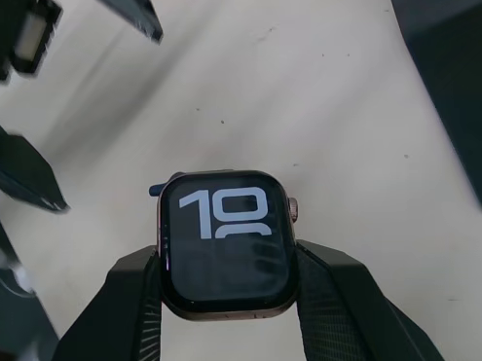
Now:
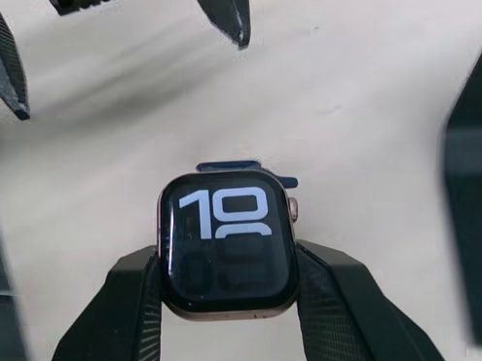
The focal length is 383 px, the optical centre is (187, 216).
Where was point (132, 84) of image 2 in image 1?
[91, 83]
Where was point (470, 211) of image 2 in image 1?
[438, 86]
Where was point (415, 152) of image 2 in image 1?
[369, 45]
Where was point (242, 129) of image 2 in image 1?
[196, 88]
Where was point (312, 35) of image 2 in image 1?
out of view
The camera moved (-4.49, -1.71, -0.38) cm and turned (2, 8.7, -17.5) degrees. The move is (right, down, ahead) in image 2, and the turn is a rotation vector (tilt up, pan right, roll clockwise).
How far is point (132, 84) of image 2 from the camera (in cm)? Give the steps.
Same point in image 1: (91, 83)
Lens distortion: small
With the camera's turn undone = (91, 83) rotated by (-2, -8.7, 17.5) degrees = (74, 60)
Shift in x = 74 - 132 = -58 px
Pixels from centre = 74 - 187 = -113 px
Depth = (focal length * move right - pixels from centre * move ahead) / shift = (383 * (-4.49) - (-113) * (-0.38)) / (-58) = (-1719.67 - 42.94) / (-58) = -1762.61 / (-58) = 30.4 cm
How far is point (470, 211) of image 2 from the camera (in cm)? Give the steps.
Same point in image 1: (438, 86)
Lens distortion: too large to triangulate
Depth by eye ≈ 18.7 cm
